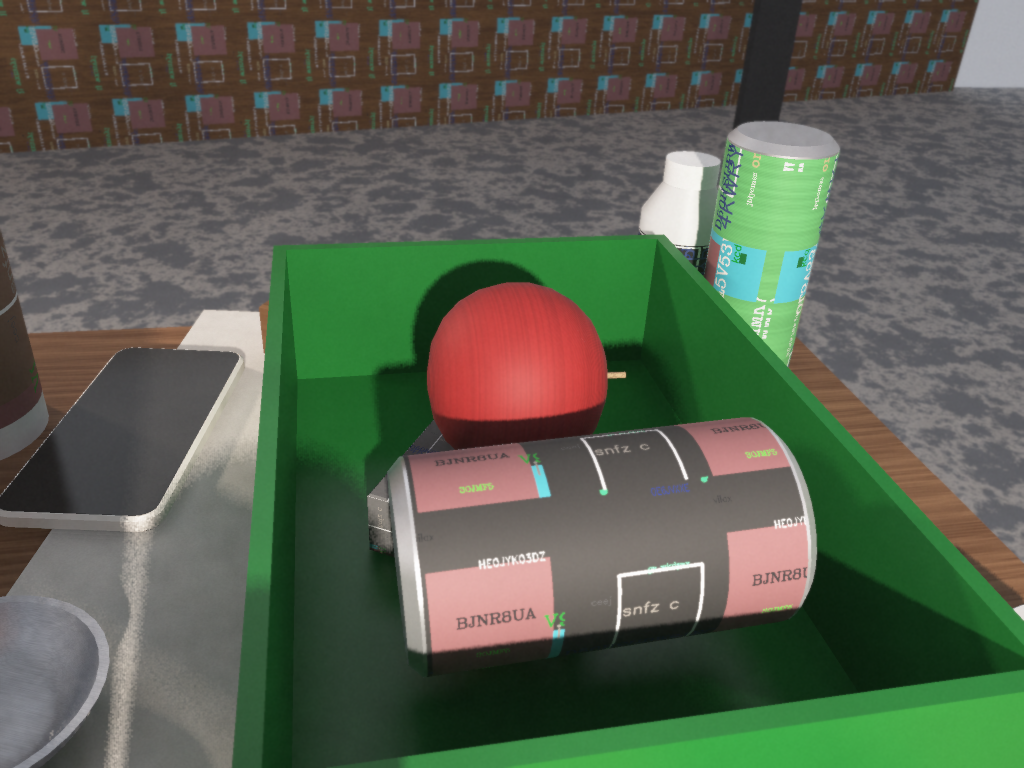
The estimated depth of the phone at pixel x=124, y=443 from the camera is 39.7 centimeters.
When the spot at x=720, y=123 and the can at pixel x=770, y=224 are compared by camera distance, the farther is the spot at x=720, y=123.
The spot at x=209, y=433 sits 41.7 centimeters from the camera.
